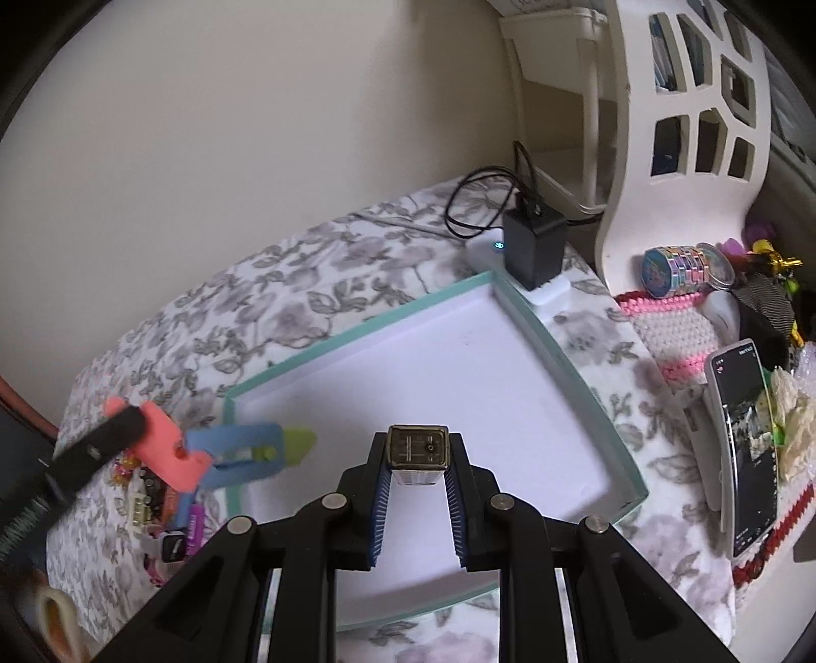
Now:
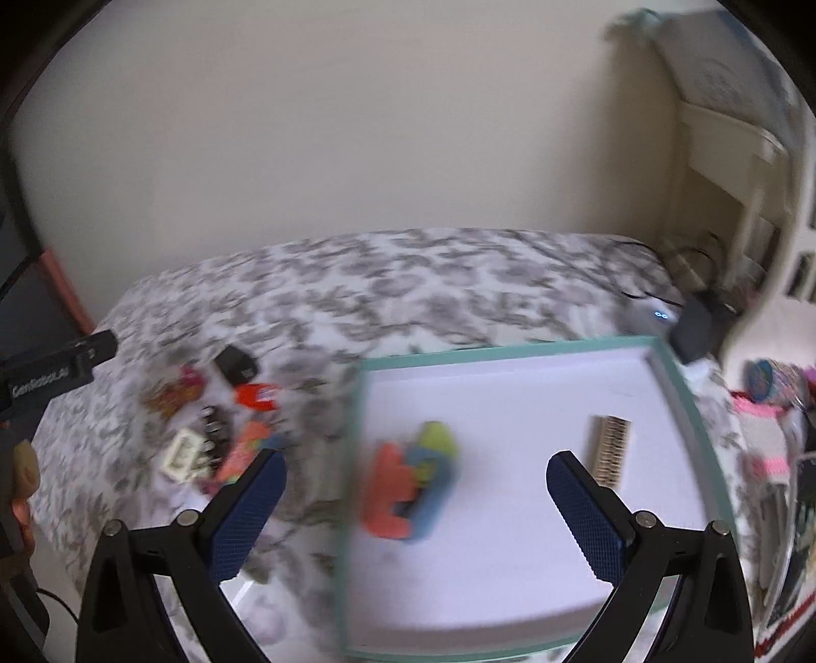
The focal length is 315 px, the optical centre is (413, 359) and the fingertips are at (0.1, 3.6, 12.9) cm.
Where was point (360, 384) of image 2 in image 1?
[232, 411]
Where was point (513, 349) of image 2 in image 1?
[344, 335]
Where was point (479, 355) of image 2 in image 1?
[315, 351]
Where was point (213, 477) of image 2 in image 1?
[159, 522]
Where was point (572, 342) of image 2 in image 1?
[403, 307]
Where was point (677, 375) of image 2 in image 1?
[523, 304]
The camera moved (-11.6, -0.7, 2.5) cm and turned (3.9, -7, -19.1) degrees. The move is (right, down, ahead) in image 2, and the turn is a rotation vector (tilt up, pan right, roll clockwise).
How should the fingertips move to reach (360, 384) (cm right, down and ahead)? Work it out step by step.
Same point in image 1: (232, 411)
Lens distortion: too large to triangulate
Depth ≈ 25.9 cm
Right of the camera = (x − centre x) × depth ÷ focal length = (360 − 413) × 25.9 ÷ 315 = -4.4 cm
Down from the camera = (y − centre y) × depth ÷ focal length = (384 − 359) × 25.9 ÷ 315 = 2.1 cm
From the fingertips = (right, down, depth) − fingertips = (-4.4, 2.1, 25.9) − (0.1, 3.6, 12.9) = (-4.5, -1.5, 13.0) cm
Between the fingers? no
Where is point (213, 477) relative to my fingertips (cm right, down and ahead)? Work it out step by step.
Same point in image 1: (159, 522)
Lens distortion: too large to triangulate
Depth ≈ 22.3 cm
Right of the camera ≈ -17.7 cm
Down from the camera ≈ 10.4 cm
From the fingertips = (right, down, depth) − fingertips = (-17.7, 10.4, 22.3) − (0.1, 3.6, 12.9) = (-17.8, 6.8, 9.4) cm
Between the fingers? no
